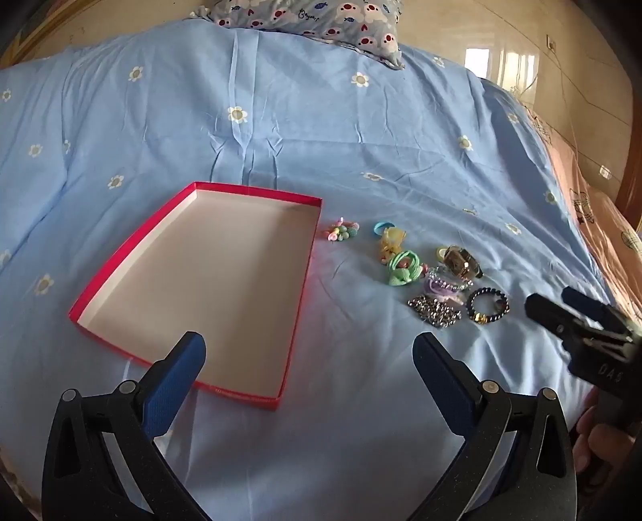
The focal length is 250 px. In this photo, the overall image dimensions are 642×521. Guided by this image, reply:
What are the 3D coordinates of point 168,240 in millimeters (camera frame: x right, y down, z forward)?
(-183, -30, 283)

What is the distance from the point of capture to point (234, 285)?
24.3cm

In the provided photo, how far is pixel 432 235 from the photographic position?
0.339 meters

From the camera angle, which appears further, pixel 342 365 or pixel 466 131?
pixel 466 131

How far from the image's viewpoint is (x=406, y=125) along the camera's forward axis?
0.523 metres

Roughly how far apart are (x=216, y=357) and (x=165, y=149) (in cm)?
49.6

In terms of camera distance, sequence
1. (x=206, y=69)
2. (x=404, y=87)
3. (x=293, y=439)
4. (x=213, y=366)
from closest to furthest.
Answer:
(x=293, y=439) → (x=213, y=366) → (x=206, y=69) → (x=404, y=87)

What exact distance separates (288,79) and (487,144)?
0.595 metres

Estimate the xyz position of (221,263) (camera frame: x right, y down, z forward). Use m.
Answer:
(-0.098, 0.000, 0.264)

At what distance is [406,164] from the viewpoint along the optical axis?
1.682ft

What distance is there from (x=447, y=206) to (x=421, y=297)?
24.8cm

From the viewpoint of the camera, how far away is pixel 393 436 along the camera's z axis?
13.5cm

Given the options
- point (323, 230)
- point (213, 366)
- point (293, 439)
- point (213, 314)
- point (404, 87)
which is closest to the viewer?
point (293, 439)

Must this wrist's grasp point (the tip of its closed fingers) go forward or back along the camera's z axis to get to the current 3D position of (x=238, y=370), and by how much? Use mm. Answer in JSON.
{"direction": "forward", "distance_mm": 47}

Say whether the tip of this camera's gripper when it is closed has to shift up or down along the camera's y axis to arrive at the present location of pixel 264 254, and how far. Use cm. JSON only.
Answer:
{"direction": "up", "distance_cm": 4.5}

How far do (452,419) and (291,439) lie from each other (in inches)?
4.55

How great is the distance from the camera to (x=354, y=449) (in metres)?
0.130

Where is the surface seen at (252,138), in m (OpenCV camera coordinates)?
(-0.123, -0.272, 0.482)

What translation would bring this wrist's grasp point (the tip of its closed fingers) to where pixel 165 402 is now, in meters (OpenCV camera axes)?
(-0.048, 0.012, -0.068)

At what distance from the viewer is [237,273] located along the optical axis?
0.255 meters

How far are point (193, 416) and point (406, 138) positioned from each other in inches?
25.93

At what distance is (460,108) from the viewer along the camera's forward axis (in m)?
0.518

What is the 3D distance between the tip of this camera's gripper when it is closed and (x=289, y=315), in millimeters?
94

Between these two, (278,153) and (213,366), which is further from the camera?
(278,153)

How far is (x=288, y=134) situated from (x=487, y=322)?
0.518 m

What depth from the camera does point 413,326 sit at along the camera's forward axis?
21.5 centimetres

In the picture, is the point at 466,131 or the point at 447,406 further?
the point at 466,131
